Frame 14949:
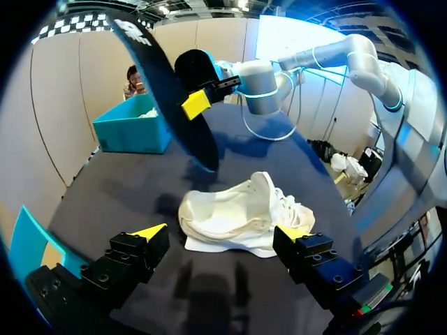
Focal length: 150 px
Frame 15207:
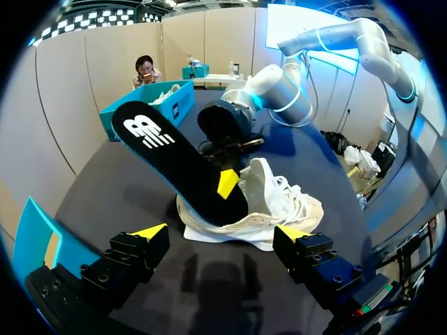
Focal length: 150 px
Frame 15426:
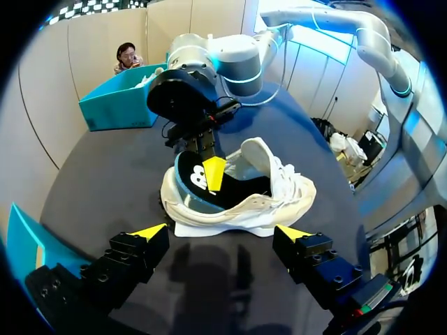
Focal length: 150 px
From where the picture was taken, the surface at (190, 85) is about 15.4 centimeters away.
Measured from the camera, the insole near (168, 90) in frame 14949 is 12.5 centimeters away.
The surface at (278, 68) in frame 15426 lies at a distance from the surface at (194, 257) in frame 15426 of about 226.6 centimeters.
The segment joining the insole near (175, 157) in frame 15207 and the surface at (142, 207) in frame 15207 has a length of 21.9 centimeters.
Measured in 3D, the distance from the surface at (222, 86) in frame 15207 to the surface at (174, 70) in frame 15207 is 101.5 centimeters.
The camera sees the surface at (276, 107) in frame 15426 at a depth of 58.8 centimeters.
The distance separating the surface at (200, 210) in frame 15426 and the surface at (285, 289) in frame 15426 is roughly 21.2 centimeters.
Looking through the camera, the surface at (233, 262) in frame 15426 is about 21.4 centimeters away.
